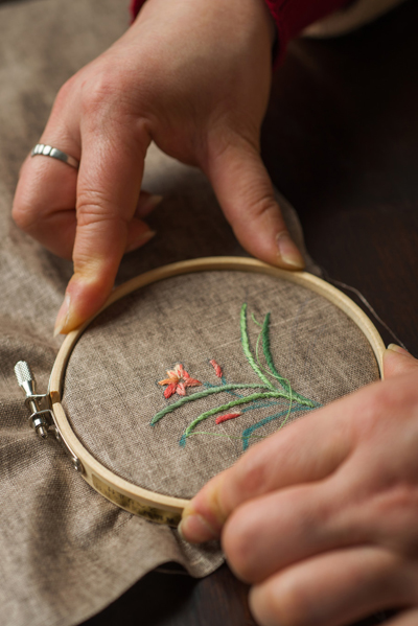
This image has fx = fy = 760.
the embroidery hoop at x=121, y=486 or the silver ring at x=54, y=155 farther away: The silver ring.
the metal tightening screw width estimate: 5 millimetres.
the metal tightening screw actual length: 30 millimetres.
